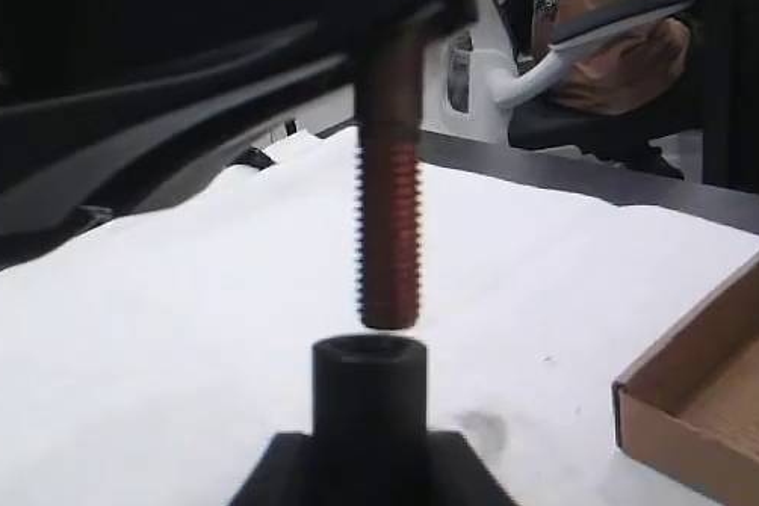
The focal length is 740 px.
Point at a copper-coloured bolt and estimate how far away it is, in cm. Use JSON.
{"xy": [390, 76], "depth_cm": 9.8}
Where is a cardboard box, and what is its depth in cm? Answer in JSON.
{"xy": [714, 405], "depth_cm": 37.0}
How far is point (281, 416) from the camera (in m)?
0.434
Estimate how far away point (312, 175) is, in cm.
73.7
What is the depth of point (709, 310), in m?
0.374
